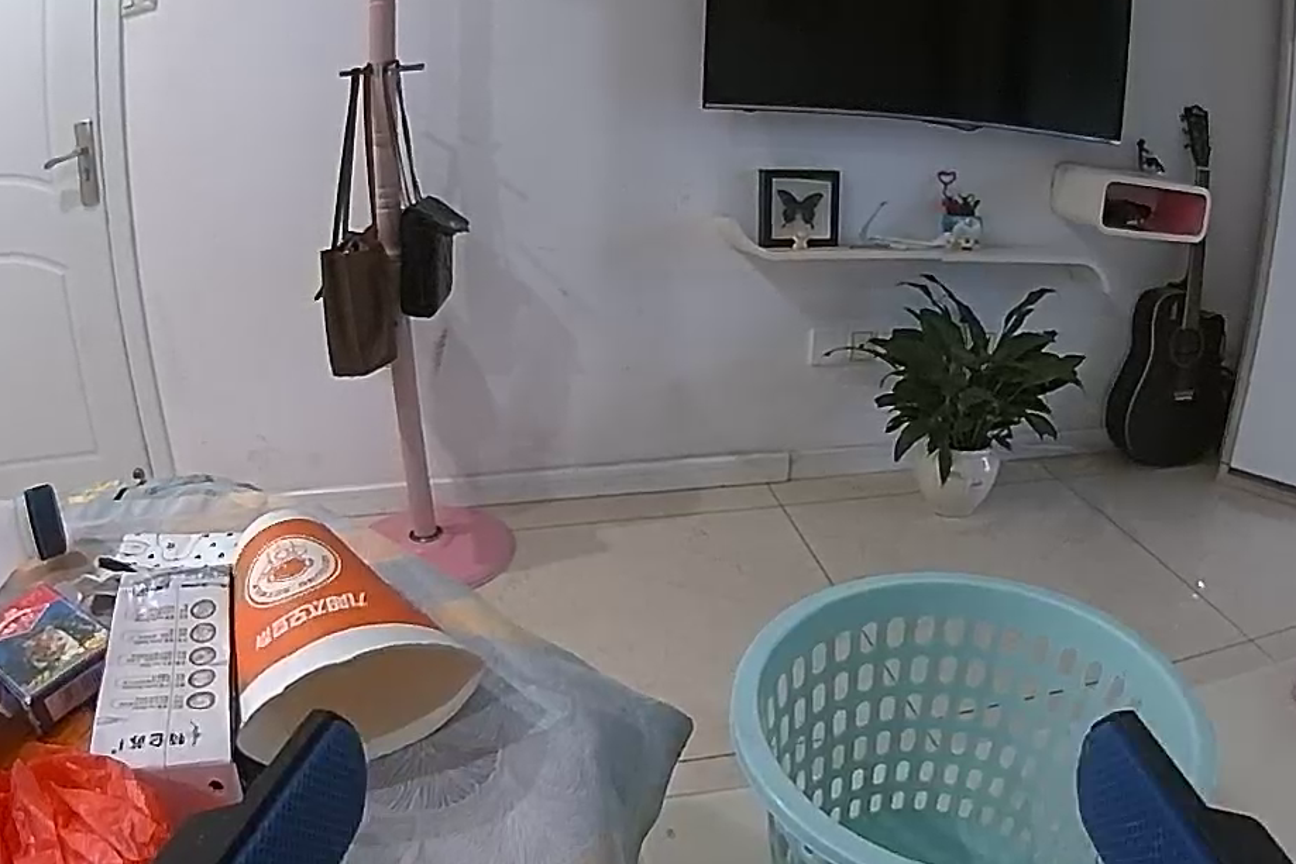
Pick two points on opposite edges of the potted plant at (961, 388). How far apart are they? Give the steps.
Real size: about 40.0 cm
Edge pixels: (889, 419), (1054, 349)
Size in the image = sqrt((1054 - 889)^2 + (419 - 349)^2) = 179 px
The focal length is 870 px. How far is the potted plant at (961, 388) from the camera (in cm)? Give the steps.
Depth = focal length * real size / size in the image = 870 * 40.0 / 179 = 194.4 cm
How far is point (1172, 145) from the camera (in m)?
2.01
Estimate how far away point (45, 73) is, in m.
1.31
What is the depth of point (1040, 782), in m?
0.54
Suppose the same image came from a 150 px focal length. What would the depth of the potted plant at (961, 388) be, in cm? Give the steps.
Depth = focal length * real size / size in the image = 150 * 40.0 / 179 = 33.5 cm
